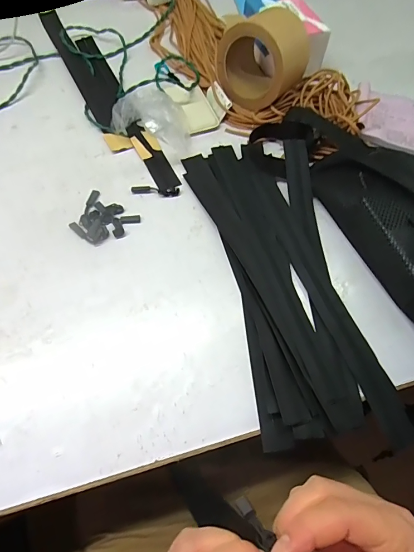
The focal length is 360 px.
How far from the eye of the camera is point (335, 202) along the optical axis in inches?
17.26

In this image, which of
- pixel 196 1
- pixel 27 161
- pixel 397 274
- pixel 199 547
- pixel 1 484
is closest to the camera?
pixel 199 547

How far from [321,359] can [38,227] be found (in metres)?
0.356

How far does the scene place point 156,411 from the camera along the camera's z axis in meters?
0.342

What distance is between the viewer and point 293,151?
47.0 cm

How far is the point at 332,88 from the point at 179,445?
506mm

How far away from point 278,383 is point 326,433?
6.3cm

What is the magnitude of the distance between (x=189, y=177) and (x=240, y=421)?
30.3 cm

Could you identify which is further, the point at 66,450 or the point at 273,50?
the point at 273,50

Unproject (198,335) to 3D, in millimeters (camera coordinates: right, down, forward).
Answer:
(-9, 63, 377)

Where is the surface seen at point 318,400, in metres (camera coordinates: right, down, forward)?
(0.108, 0.121, 0.344)

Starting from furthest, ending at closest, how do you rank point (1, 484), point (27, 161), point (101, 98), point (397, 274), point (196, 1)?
point (196, 1) > point (101, 98) > point (27, 161) > point (397, 274) > point (1, 484)

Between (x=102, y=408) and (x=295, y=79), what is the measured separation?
48.9cm

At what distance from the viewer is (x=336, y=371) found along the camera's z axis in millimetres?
363

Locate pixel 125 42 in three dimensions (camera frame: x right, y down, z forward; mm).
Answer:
(-132, -380, 598)

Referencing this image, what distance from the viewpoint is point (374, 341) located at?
1.261ft

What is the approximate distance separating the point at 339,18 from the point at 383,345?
66.7 centimetres

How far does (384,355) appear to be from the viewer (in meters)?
0.379

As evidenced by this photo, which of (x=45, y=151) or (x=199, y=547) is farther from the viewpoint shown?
(x=45, y=151)

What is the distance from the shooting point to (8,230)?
0.428 metres

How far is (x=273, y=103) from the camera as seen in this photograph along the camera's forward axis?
1.665 feet

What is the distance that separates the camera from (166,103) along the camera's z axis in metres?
0.484

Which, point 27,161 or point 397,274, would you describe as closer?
point 397,274
